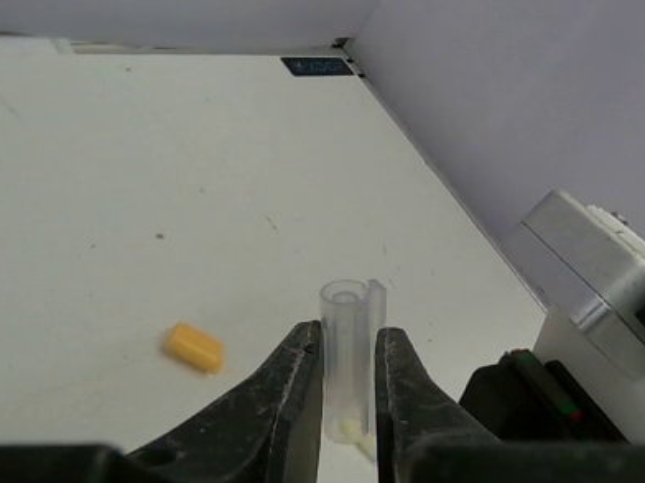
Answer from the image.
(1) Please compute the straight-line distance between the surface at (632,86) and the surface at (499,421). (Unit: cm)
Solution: 60.5 cm
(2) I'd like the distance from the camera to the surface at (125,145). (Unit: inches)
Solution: 23.3 in
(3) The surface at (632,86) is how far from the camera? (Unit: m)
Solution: 0.675 m
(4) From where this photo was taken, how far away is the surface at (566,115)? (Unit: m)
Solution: 0.732 m
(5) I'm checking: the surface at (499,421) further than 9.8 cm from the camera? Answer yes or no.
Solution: yes
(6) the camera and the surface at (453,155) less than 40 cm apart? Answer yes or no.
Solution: no
